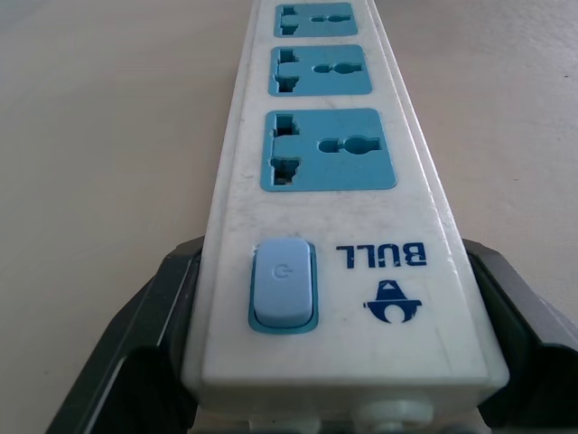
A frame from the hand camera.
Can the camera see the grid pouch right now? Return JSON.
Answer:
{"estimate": false}
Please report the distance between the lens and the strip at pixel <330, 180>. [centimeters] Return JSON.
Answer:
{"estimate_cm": 8.4}
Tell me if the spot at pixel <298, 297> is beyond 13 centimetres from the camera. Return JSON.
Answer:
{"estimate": false}
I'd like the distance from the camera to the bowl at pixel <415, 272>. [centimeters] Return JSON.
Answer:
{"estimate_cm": null}
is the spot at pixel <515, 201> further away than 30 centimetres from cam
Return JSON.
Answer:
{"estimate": false}
